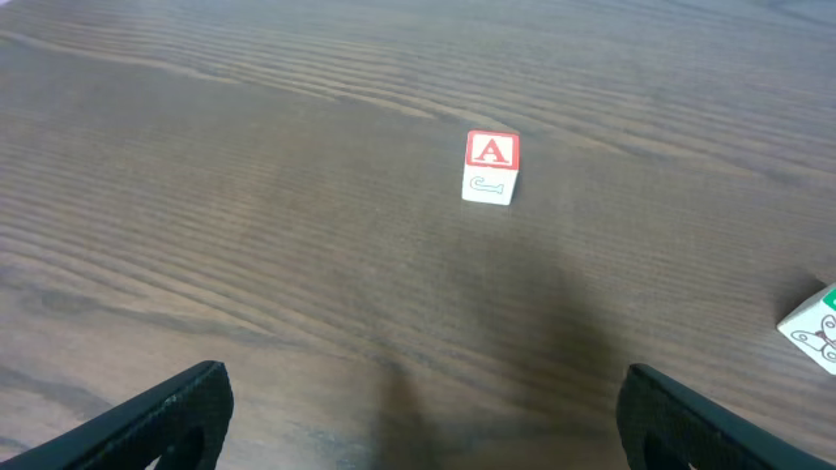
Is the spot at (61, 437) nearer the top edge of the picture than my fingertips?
No.
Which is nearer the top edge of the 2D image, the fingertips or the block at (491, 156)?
The block at (491, 156) is closer to the top edge than the fingertips.
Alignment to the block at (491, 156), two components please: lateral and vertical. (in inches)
It needs 1.6 inches to the right and 0.3 inches up.
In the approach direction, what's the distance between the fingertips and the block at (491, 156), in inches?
6.5 inches forward.
